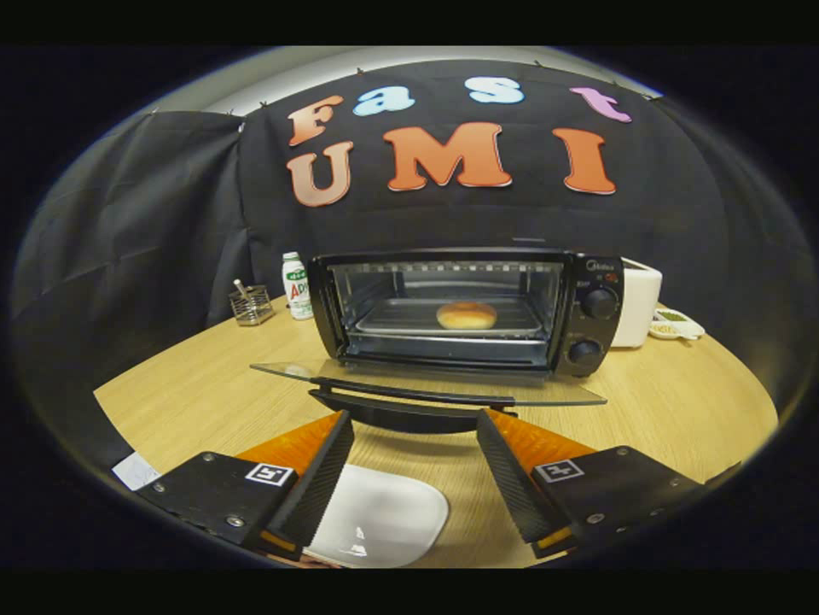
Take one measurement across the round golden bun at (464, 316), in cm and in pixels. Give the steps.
Physical span ≈ 8.1 cm
Edges: (436, 316), (496, 316)
Span in the image = 496 − 436 = 60 px
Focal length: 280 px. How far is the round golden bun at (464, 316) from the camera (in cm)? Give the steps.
Distance = focal length × physical span / span in the image = 280 × 8.1 / 60 = 37.8 cm
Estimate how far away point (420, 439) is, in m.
0.253
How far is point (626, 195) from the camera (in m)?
0.577
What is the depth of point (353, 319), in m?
0.409
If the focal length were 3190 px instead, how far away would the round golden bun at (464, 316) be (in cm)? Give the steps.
Distance = focal length × physical span / span in the image = 3190 × 8.1 / 60 = 430.6 cm
